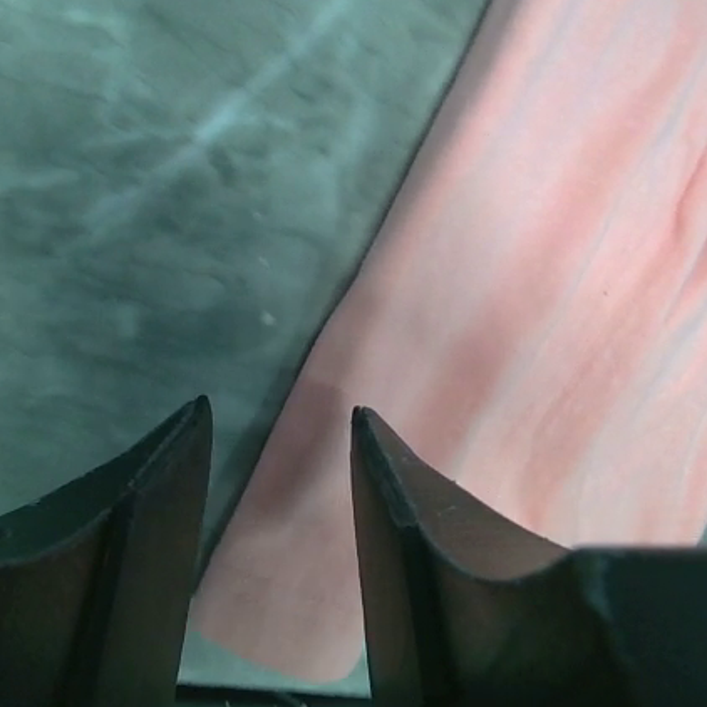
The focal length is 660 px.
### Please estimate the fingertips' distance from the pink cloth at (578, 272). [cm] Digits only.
10.5

